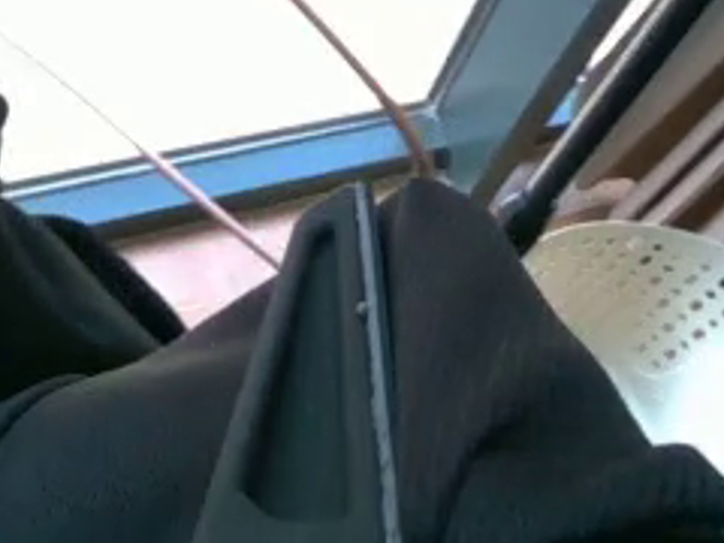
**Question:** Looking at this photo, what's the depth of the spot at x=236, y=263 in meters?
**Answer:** 1.48 meters

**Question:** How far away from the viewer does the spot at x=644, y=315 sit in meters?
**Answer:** 1.41 meters

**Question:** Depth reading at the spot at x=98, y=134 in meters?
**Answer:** 1.48 meters

